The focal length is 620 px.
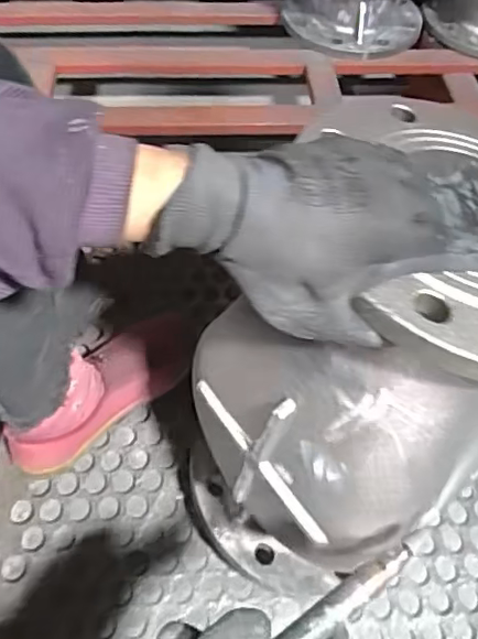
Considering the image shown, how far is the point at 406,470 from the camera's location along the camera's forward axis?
1.215ft

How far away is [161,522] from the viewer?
634 millimetres

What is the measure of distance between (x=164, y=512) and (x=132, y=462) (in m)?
0.058

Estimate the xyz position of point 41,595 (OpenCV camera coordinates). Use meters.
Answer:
(-0.171, 0.232, 0.591)

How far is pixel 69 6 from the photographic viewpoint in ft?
3.257

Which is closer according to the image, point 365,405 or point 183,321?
point 365,405

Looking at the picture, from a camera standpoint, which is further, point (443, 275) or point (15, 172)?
point (443, 275)

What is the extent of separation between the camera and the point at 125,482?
0.649 m

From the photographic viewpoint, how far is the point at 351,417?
0.372 m

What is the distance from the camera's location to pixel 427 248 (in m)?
0.294

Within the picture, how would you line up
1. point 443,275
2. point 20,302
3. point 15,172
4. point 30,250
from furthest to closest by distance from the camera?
1. point 20,302
2. point 443,275
3. point 30,250
4. point 15,172

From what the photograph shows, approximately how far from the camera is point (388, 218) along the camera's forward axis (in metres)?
0.286

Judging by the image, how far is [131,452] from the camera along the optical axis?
2.172 feet

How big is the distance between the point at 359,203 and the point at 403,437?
143mm

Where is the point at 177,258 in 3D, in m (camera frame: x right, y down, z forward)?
(-0.075, -0.079, 0.766)

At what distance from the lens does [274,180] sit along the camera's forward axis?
0.966 ft

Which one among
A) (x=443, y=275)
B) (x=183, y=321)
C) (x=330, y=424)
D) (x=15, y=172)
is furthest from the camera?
(x=183, y=321)

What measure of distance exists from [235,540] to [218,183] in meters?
0.389

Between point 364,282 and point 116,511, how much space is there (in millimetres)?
434

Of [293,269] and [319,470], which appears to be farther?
[319,470]

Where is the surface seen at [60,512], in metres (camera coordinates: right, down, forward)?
(-0.169, 0.176, 0.631)

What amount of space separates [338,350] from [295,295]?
0.272ft

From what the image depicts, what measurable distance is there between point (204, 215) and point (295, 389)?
15.6 centimetres
